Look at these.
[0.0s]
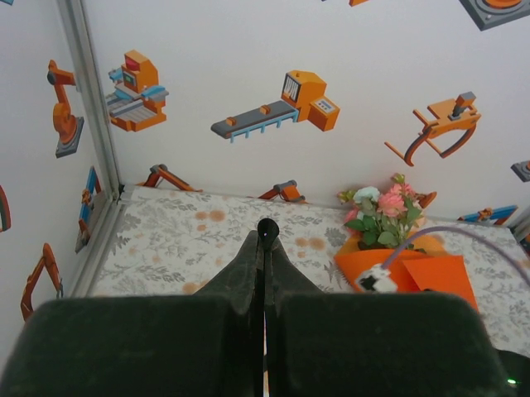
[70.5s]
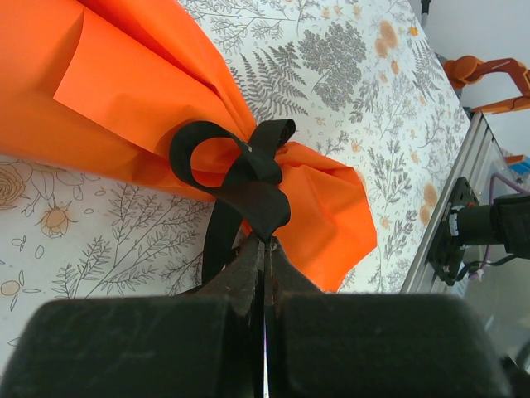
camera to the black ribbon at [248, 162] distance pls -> 231 mm
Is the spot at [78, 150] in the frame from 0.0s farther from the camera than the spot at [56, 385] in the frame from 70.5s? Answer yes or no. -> Yes
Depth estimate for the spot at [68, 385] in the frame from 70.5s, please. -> 29 mm
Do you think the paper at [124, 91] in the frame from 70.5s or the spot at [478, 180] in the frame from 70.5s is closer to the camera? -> The paper at [124, 91] in the frame from 70.5s
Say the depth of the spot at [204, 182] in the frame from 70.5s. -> 233 mm
